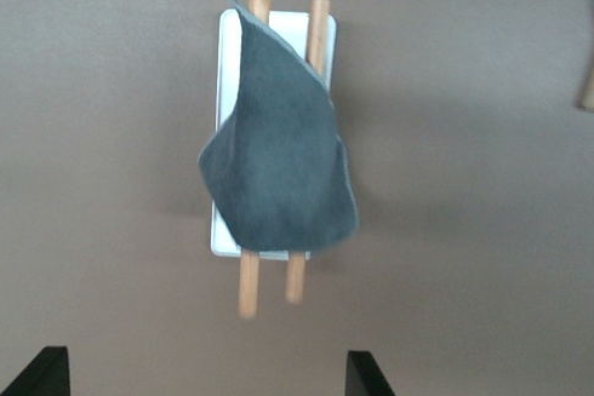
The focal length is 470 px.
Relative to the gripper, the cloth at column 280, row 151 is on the right.
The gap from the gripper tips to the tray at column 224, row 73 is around 34.0 cm.
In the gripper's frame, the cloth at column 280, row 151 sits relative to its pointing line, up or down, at 8.0 cm up.
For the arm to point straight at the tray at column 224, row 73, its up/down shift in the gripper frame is 15.7 cm up.
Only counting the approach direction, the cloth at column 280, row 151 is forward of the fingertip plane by 18.6 cm.
